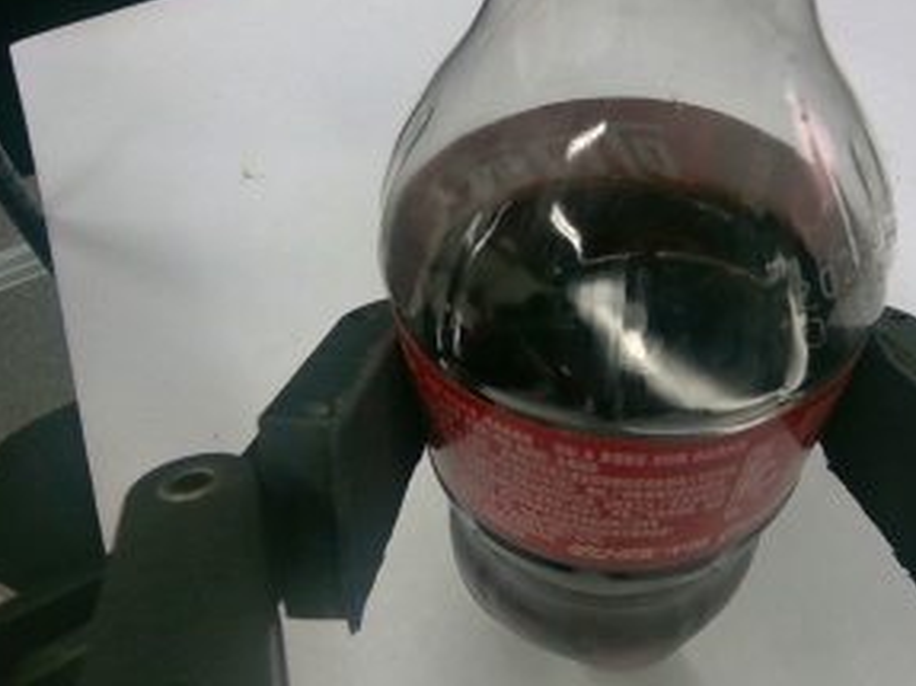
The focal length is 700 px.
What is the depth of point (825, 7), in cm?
36.0
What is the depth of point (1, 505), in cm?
29.1
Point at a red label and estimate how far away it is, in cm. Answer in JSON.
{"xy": [608, 502], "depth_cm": 7.6}
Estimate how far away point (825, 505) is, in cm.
19.4
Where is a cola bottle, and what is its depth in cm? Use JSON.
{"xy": [636, 234], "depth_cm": 7.0}
